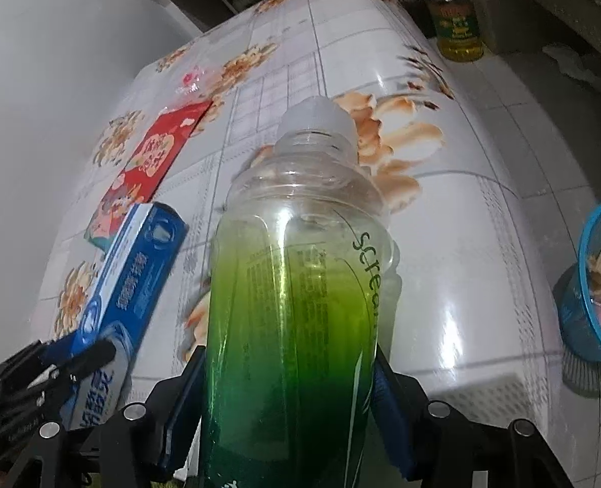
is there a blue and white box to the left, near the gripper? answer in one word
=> yes
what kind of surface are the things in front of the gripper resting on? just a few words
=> a shiny floral-patterned tablecloth
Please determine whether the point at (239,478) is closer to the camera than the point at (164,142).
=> yes
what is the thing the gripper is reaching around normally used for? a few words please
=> holding liquid
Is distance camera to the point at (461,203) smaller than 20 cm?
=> yes
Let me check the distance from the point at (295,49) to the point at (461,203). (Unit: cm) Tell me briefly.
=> Best guess: 25.7 cm.
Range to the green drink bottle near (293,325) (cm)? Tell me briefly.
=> The depth is 8.3 cm.
